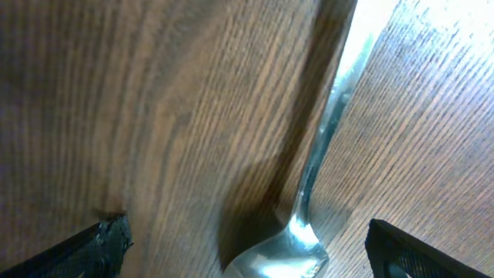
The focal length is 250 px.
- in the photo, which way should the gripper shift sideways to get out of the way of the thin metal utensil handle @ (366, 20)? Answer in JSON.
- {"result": "left"}
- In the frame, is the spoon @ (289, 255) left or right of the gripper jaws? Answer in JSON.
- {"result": "right"}
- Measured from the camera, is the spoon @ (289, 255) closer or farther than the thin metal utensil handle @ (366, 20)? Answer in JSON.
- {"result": "farther"}
